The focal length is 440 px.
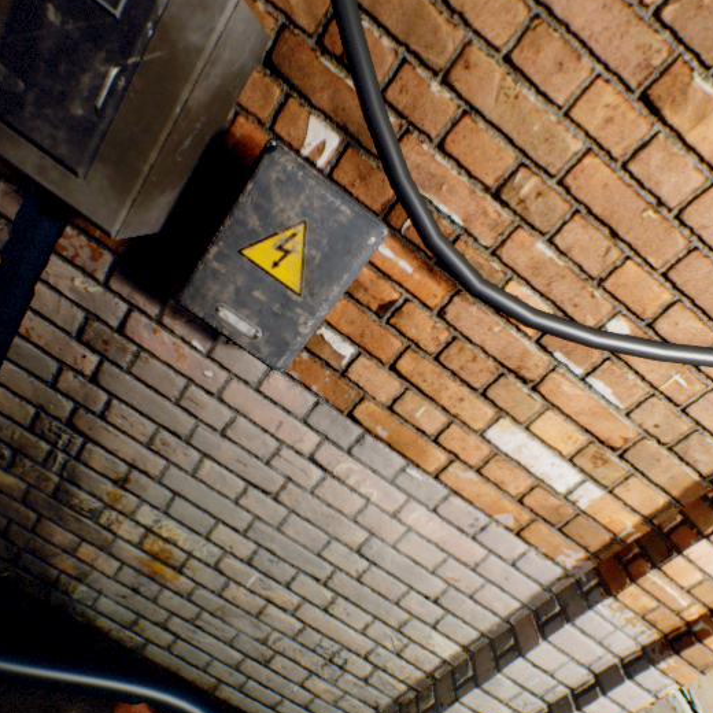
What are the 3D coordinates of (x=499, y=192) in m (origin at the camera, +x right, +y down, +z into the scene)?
(0.30, -0.35, 0.94)

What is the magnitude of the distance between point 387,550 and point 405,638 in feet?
1.29

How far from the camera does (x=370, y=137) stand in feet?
3.04

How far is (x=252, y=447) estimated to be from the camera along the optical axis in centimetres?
127

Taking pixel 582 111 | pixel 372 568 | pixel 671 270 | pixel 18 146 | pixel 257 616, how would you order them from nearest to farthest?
pixel 18 146 < pixel 582 111 < pixel 671 270 < pixel 372 568 < pixel 257 616

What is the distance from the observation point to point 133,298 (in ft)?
3.68

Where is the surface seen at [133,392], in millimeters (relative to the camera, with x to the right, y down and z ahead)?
(-630, 103, 1225)

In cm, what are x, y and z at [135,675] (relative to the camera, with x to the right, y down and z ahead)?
(-75, 108, 147)

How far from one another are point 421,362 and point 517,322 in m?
0.25

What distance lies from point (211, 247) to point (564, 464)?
105 cm

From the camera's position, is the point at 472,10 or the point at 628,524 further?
the point at 628,524

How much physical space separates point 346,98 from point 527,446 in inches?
37.6

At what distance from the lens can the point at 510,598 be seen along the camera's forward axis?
1.41 meters

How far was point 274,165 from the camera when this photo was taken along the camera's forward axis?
0.82 m

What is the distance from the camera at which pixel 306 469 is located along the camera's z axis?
128cm

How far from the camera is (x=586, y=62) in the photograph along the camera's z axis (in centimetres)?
82

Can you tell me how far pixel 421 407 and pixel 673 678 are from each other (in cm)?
106

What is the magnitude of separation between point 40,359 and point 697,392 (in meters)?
1.72

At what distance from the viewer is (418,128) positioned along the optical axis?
91cm

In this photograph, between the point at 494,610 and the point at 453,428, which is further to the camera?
the point at 494,610

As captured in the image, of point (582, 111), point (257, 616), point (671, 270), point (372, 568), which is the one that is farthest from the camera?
point (257, 616)

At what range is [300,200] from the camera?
844 millimetres
